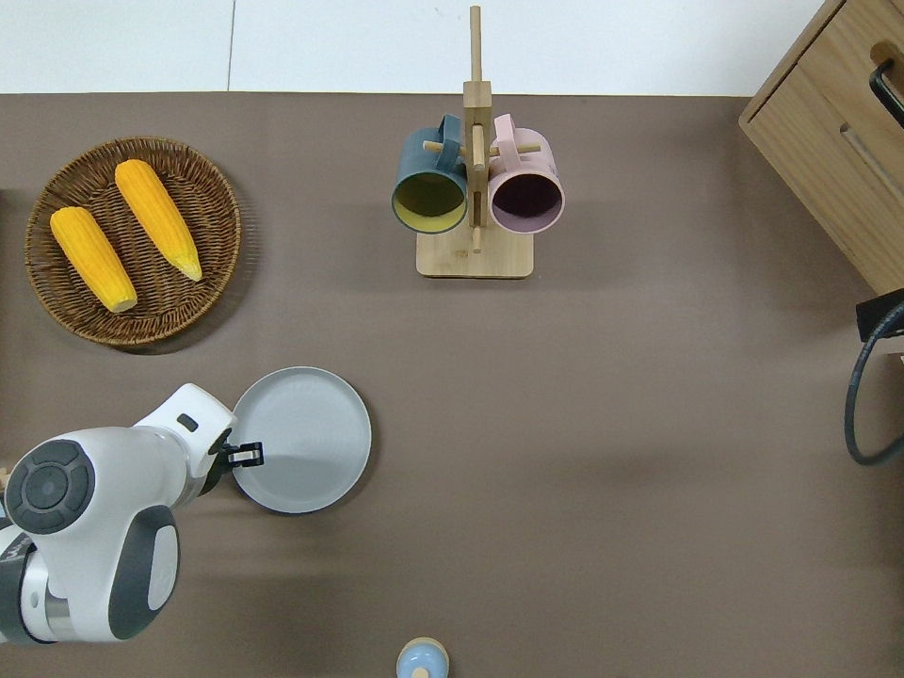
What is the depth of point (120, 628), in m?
0.52
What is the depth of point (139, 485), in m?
0.54
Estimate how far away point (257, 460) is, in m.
0.75
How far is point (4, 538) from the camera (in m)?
0.54
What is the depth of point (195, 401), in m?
0.65
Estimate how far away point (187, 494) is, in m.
0.64
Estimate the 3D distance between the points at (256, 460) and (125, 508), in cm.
22.8
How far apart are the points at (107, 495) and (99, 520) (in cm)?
1.9
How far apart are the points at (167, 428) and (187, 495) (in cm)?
6.8
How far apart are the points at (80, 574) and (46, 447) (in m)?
0.10
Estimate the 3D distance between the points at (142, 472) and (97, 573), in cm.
8.2
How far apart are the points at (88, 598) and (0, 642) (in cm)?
9.8
